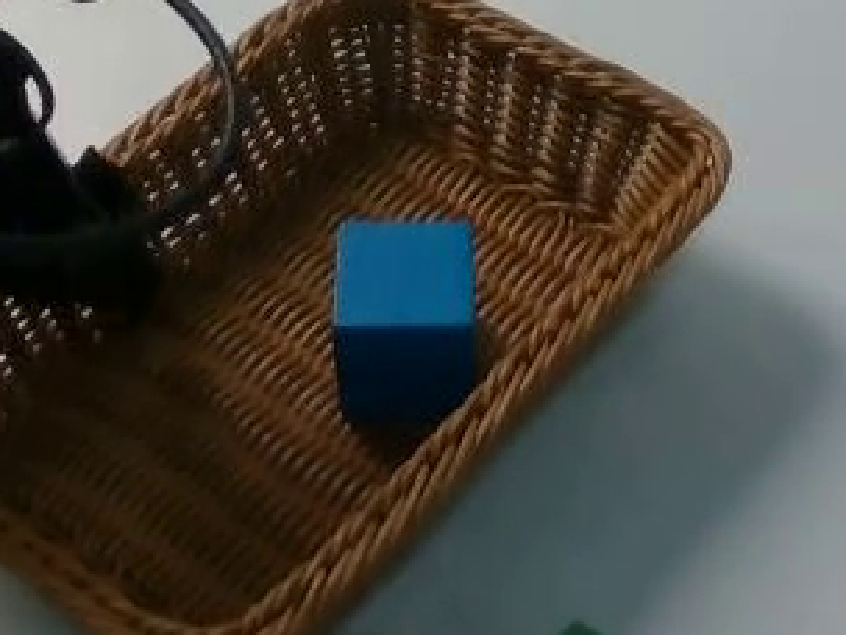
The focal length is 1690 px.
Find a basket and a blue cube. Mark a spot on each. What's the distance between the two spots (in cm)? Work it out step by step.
Basket: pixel (165, 472), depth ≈ 61.5 cm
Blue cube: pixel (402, 313), depth ≈ 58.4 cm
Offset in the image plane ≈ 10.3 cm
Depth offset = 61.5 - 58.4 = 3.1 cm
Straight-line distance = √(offset in the image plane² + depth offset²) = √(10.3² + 3.1²) = 10.8 cm
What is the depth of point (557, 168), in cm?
68.9
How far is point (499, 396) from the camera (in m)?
0.555
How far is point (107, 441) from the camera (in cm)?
62.5
